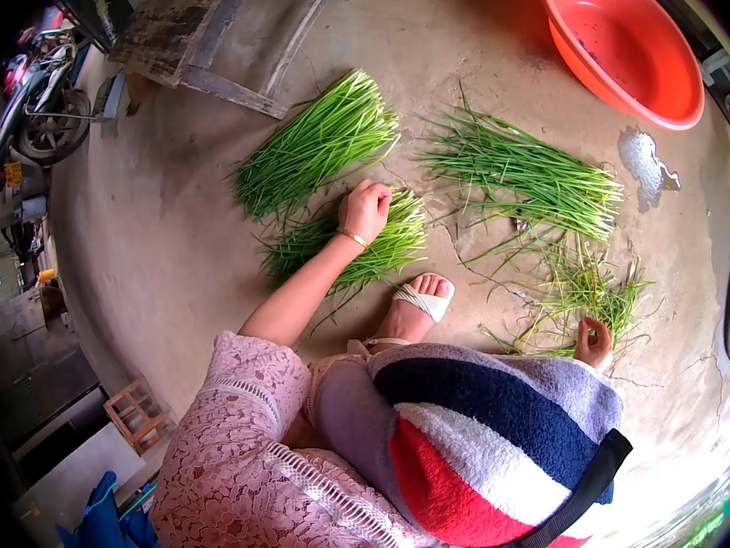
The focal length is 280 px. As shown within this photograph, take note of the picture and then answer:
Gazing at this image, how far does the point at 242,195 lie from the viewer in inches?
21.67

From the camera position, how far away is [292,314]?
353 mm

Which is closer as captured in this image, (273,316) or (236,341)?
(236,341)

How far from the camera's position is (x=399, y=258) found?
48.4 centimetres

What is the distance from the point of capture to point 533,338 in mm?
463

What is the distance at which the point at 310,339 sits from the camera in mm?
629

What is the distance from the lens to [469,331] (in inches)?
19.86

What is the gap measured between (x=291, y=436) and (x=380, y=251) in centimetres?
31.3

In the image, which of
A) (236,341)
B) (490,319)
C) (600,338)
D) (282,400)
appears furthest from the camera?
(490,319)

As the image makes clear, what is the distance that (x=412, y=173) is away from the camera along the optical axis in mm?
454

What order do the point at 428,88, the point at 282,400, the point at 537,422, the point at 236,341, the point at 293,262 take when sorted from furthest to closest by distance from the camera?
1. the point at 293,262
2. the point at 428,88
3. the point at 236,341
4. the point at 282,400
5. the point at 537,422

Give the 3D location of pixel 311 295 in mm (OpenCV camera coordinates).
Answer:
(-73, 30, 380)

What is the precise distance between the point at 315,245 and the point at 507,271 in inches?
13.83

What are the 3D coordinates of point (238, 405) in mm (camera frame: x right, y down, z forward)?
(-97, 99, 182)

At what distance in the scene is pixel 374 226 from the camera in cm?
42.0

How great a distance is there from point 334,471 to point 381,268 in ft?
1.278

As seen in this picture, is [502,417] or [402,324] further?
[402,324]

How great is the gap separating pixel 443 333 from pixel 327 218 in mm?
312

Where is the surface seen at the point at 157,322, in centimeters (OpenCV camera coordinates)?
(-85.3, 19.5, 91.0)

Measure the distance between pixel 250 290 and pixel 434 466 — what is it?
24.41 inches

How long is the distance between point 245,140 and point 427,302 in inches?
20.38

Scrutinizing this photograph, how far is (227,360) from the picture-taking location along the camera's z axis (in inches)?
9.53
